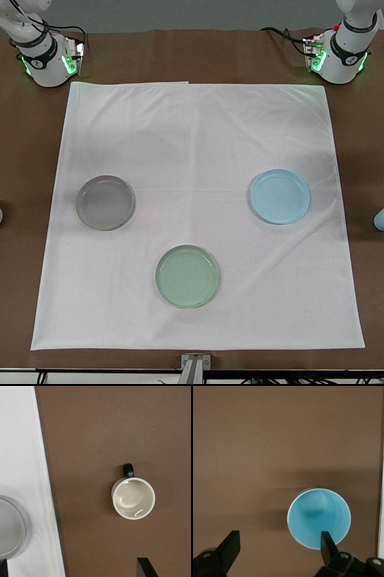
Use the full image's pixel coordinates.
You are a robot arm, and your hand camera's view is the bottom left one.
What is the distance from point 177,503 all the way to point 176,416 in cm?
22.2

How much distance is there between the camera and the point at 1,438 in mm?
553

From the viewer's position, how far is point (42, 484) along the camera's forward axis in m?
0.57

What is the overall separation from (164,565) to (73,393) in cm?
51.1

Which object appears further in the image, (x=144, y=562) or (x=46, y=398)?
(x=46, y=398)

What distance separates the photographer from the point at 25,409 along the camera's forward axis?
0.55 metres

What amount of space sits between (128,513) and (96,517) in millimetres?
87

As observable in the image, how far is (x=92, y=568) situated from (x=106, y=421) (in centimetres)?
39.5

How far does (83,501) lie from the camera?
1.882 ft

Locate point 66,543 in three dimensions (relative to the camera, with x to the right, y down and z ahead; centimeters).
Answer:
(-7.8, 16.6, 58.7)

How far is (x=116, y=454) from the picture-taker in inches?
22.03

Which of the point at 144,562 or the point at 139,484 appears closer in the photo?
the point at 144,562

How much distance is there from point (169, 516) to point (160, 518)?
0.02 meters

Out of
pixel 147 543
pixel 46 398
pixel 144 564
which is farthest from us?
pixel 147 543

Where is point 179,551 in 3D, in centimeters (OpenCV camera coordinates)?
(22.5, 18.9, 59.0)

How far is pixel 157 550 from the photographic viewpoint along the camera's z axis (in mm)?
589

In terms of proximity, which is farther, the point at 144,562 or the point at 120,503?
the point at 120,503

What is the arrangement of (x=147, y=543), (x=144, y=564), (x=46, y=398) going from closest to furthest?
(x=144, y=564) → (x=46, y=398) → (x=147, y=543)

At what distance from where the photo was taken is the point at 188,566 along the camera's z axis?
1.949 ft

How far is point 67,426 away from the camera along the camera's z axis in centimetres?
55.0

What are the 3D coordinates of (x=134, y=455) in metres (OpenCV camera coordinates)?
(0.100, -0.067, 0.560)

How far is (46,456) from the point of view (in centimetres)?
55.9

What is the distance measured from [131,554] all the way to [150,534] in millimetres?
76
